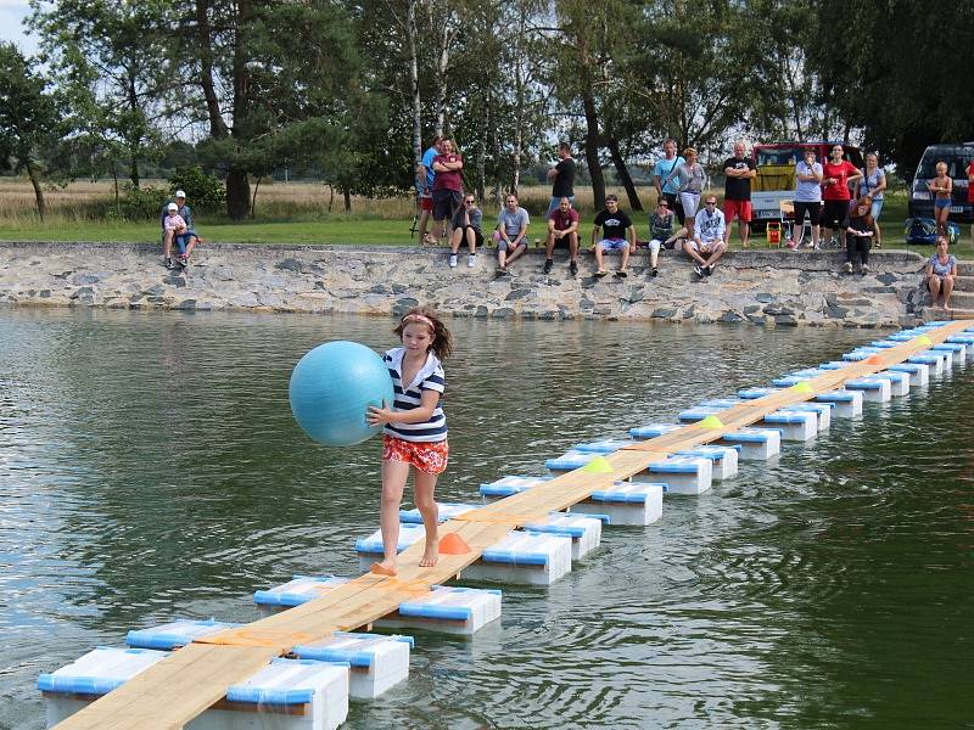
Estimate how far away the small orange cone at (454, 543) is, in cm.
782.0
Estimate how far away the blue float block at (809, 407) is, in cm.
1287.9
